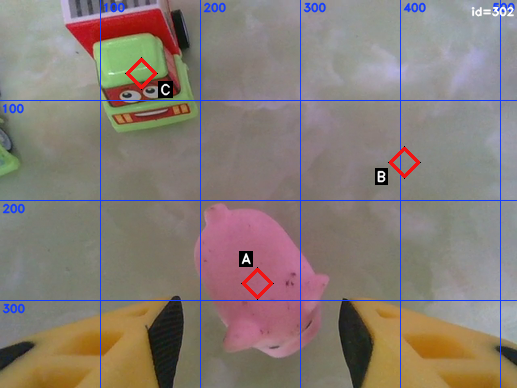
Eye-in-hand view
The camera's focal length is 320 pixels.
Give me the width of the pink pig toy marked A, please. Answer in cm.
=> 3.7
